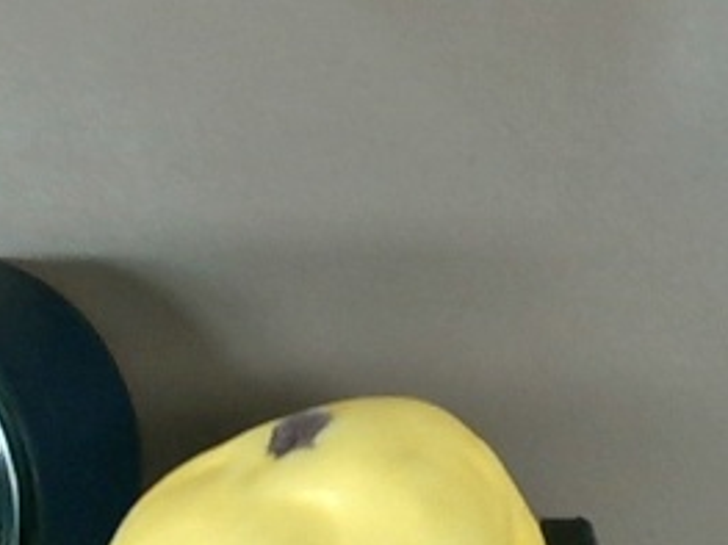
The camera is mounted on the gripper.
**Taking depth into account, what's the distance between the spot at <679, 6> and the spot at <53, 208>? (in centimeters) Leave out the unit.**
24.6

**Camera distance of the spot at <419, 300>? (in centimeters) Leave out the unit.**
38.6

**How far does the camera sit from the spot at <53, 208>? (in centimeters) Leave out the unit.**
42.0

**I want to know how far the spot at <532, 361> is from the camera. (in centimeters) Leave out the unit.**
37.8

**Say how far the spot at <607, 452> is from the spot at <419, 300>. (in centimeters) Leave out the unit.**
8.4

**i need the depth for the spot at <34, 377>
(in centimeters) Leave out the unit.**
35.4

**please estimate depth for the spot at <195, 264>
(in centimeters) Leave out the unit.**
40.7

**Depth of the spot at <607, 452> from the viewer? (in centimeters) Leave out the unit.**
37.3

